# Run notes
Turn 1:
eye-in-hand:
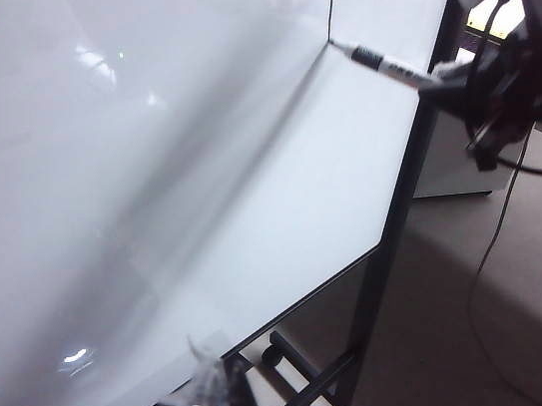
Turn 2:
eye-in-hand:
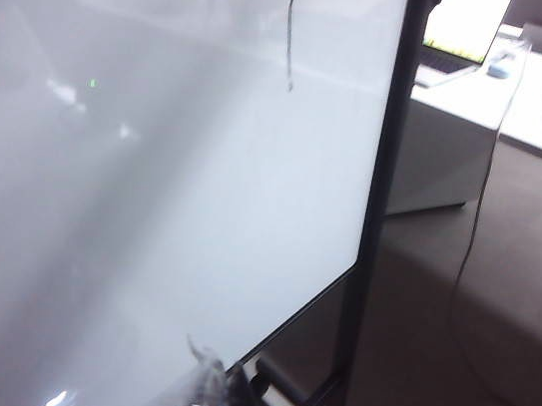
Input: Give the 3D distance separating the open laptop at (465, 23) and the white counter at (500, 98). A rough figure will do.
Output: Approximately 29cm.
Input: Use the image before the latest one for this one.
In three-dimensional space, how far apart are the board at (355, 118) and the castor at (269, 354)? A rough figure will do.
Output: My estimate is 99cm.
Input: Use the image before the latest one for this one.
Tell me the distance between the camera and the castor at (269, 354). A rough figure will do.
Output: Its depth is about 134cm.
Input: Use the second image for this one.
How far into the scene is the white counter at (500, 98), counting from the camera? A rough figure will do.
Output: The white counter at (500, 98) sits about 112cm away.
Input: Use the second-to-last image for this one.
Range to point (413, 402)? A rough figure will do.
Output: Estimated at 128cm.
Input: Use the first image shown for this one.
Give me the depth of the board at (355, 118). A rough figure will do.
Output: Close to 52cm.
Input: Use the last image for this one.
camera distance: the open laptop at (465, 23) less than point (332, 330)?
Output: Yes
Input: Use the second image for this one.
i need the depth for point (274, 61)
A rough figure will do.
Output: 42cm from the camera.
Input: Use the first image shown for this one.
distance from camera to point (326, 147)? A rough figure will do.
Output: Depth: 51cm.
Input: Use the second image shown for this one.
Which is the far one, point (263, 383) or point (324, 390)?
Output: Point (263, 383) is deeper.
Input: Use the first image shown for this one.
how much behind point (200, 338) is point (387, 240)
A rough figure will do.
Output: By about 24cm.
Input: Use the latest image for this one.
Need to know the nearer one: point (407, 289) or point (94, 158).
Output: That would be point (94, 158).
